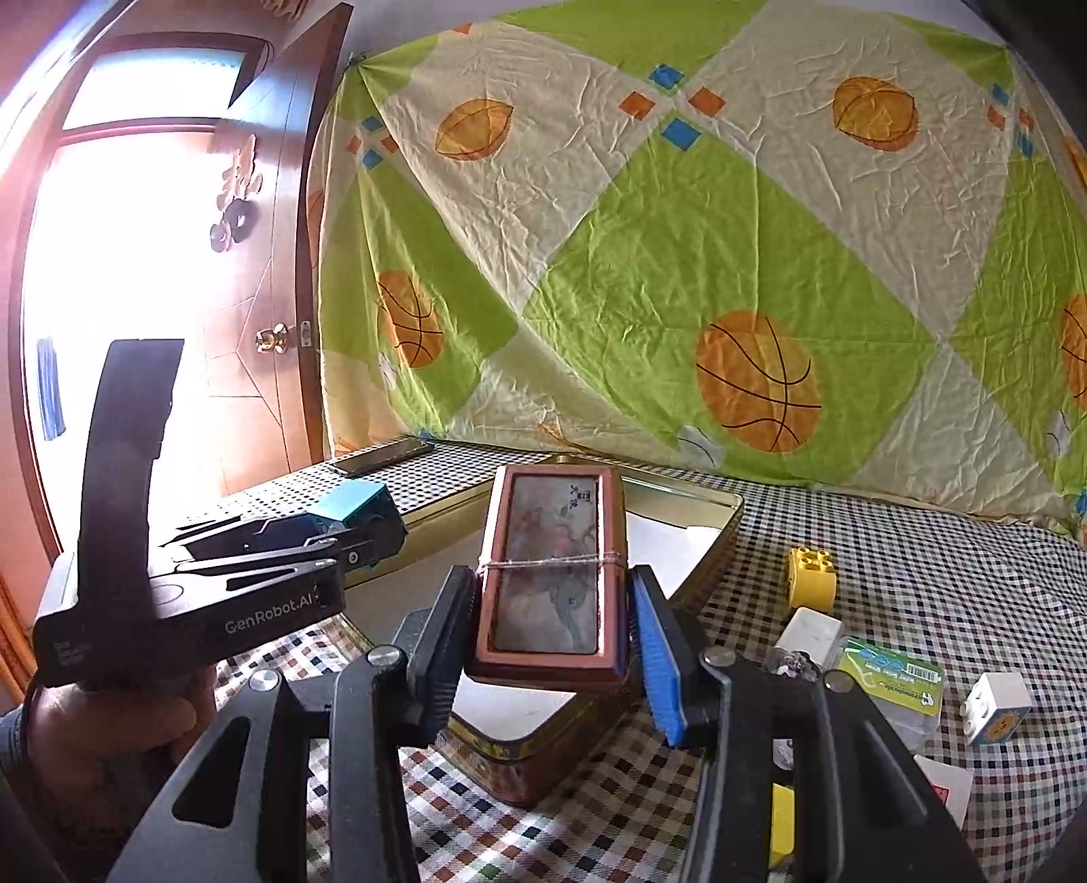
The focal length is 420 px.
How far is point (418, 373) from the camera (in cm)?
62.5
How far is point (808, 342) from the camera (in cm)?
38.4
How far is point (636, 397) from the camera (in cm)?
51.2
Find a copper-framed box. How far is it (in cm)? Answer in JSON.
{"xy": [511, 654], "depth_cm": 9.7}
